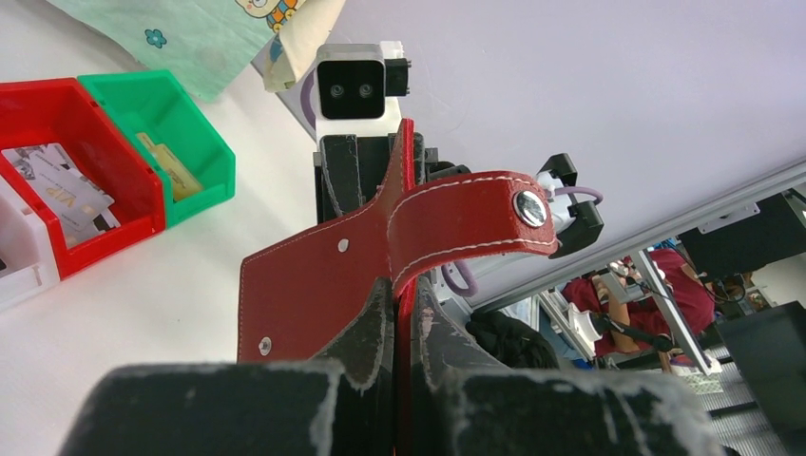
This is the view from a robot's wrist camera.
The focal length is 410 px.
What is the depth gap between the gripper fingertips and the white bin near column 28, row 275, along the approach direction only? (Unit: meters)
0.116
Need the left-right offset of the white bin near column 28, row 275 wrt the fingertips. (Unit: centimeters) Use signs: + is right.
-33.0
